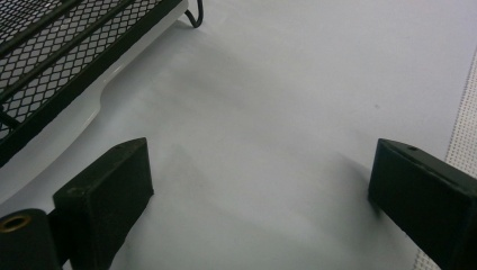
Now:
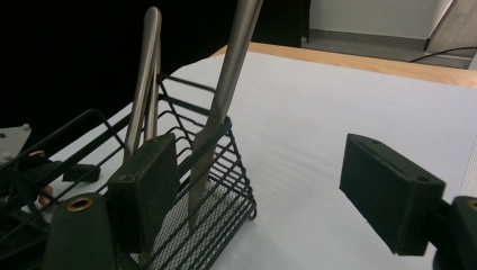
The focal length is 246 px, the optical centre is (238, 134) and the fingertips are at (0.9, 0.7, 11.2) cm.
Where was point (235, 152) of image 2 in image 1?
out of view
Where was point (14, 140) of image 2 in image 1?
out of view
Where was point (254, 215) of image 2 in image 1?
[199, 20]
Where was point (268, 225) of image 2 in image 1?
[221, 34]
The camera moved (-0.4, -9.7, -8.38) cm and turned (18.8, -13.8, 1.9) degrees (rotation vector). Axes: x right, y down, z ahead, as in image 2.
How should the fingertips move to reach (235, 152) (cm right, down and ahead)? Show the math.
Match in image 1: out of view, so can't triangulate
Depth: about 17.9 cm
Right of the camera = (x - centre x) * depth / focal length = (235 - 238) * 17.9 / 246 = -0.2 cm
Down from the camera = (y - centre y) * depth / focal length = (152 - 134) * 17.9 / 246 = 1.3 cm
Offset = (right, down, depth) - fingertips = (-0.2, 1.3, 17.9) - (0.9, 0.7, 11.2) = (-1.1, 0.6, 6.7) cm
If I closed now, would that point be between the fingertips? no
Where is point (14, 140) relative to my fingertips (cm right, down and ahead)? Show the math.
Match in image 1: out of view, so can't triangulate
Depth: about 22.8 cm
Right of the camera: about -21.0 cm
Down from the camera: about 0.5 cm
Offset = (right, down, depth) - fingertips = (-21.0, 0.5, 22.8) - (0.9, 0.7, 11.2) = (-21.9, -0.2, 11.6) cm
If I closed now, would that point be between the fingertips? no
